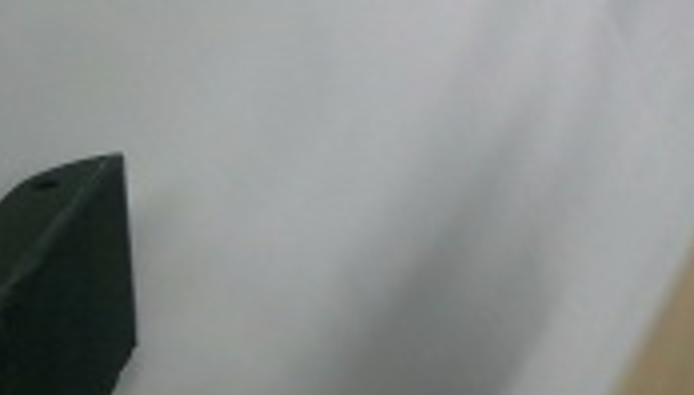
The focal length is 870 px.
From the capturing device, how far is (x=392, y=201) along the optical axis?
0.429 feet

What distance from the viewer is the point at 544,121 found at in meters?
0.146

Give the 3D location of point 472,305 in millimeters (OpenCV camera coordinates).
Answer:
(19, 16, 133)

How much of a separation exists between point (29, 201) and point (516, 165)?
0.279ft

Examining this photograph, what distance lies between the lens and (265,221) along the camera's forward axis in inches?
4.81

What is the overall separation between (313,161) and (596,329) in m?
0.055

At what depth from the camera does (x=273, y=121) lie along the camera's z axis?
126 millimetres

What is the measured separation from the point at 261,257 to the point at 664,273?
2.88 inches

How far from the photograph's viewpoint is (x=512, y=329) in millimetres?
135

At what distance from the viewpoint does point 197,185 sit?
0.119 meters

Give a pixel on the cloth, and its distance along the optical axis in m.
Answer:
(313, 33), 0.131 m

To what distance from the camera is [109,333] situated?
0.276 feet

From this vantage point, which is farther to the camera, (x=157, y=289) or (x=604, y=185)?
(x=604, y=185)

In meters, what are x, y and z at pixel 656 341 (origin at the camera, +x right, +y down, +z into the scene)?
(0.052, 0.024, 0.146)

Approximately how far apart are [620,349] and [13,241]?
10.4 centimetres

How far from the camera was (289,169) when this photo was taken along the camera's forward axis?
125mm
